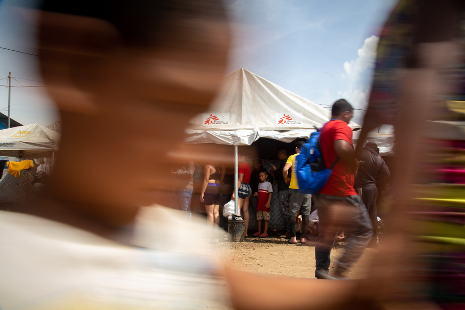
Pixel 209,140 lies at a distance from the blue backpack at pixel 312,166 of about 1.5 meters.
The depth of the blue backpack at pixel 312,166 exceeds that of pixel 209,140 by 1.2 meters.
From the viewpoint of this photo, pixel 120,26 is 1.2 meters away.
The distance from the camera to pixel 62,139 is 1.3 meters.
